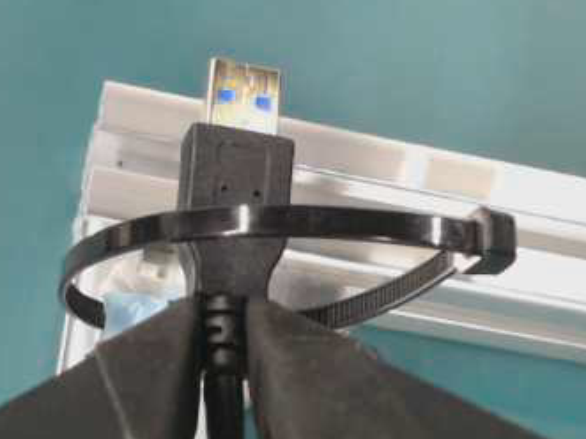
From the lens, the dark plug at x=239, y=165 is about 16.8 centimetres away.
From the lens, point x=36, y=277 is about 21.7 centimetres away.
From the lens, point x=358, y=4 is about 26.4 centimetres away.
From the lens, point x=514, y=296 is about 21.4 centimetres away.
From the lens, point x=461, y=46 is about 26.7 centimetres away.
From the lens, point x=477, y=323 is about 22.3 centimetres away.
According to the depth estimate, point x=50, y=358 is 21.2 centimetres from the camera.
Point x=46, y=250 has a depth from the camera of 22.0 centimetres.
